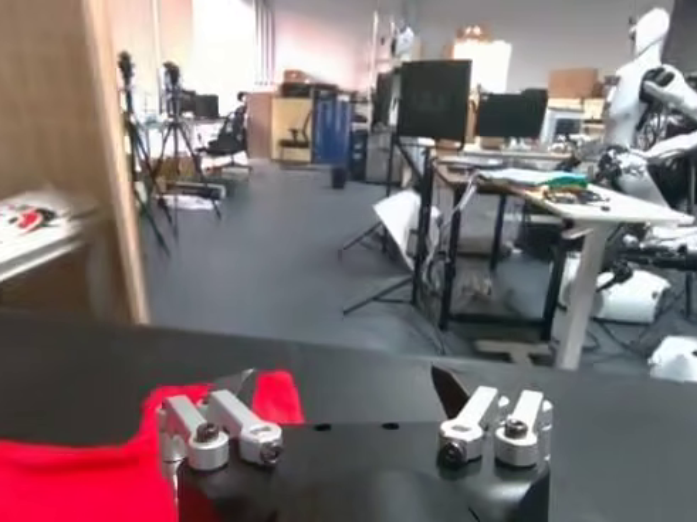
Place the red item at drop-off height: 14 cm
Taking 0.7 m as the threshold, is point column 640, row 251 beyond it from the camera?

yes

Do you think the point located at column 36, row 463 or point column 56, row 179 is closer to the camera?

Between the point located at column 36, row 463 and point column 56, row 179, the lens is nearest to the point located at column 36, row 463.

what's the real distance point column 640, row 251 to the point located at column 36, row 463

The segment joining point column 640, row 251 and the point located at column 36, row 463 has a length of 1.44 m.

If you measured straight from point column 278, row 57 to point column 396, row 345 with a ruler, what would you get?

distance from point column 278, row 57 to point column 396, row 345 is roughly 5.46 m

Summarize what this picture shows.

A robot gripper is over a dark table with a red, cloth-like item on it, in a cluttered lab with tripods, monitors, desks and a white humanoid robot.

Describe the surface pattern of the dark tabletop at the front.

The dark tabletop looks plain, with no obvious pattern.

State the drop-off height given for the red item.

14 cm

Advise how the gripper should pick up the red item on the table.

It looks like soft fabric, so pinch a raised fold between the fingers and lift it slowly.

